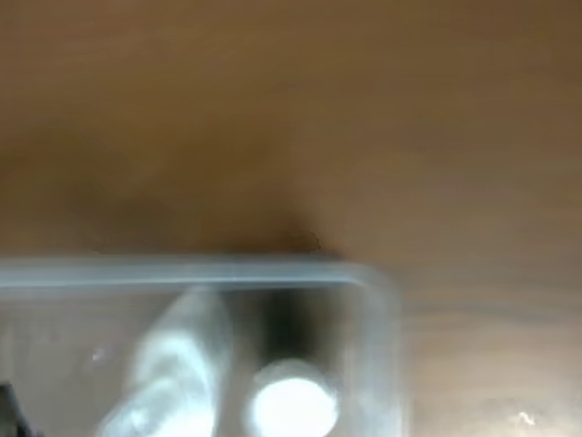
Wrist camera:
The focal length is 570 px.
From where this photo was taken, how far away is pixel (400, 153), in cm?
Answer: Around 34.3 cm.
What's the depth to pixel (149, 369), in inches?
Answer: Around 9.6 in.
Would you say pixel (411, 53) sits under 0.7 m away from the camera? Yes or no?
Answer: Yes.
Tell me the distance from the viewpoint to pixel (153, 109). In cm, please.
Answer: Around 33.7 cm.
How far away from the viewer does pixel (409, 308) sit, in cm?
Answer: Around 35.2 cm.
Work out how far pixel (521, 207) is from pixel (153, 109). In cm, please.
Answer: Around 23.0 cm.
